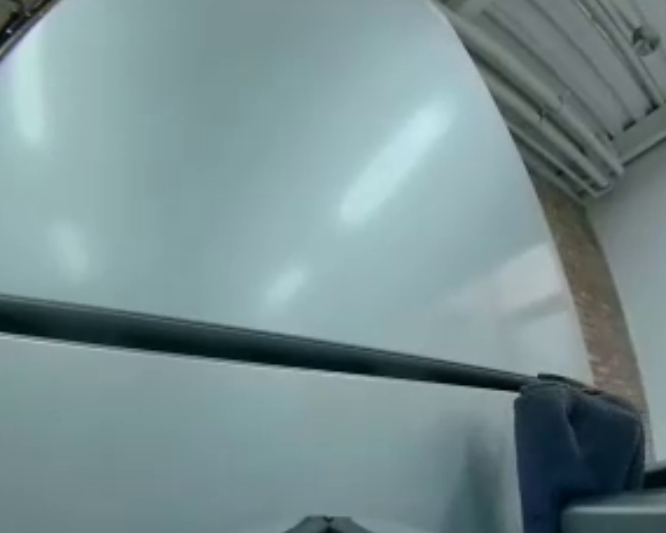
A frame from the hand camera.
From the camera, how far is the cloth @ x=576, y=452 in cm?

roughly 13.0 centimetres

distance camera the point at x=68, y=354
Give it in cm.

roughly 10.0 centimetres

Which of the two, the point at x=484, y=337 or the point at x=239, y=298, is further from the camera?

the point at x=484, y=337

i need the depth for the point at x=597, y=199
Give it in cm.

roughly 274.4 centimetres

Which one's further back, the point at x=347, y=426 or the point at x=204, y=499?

the point at x=347, y=426

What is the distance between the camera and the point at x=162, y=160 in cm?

roughly 15.9 centimetres

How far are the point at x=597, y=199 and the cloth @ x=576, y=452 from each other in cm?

roughly 346.3 centimetres

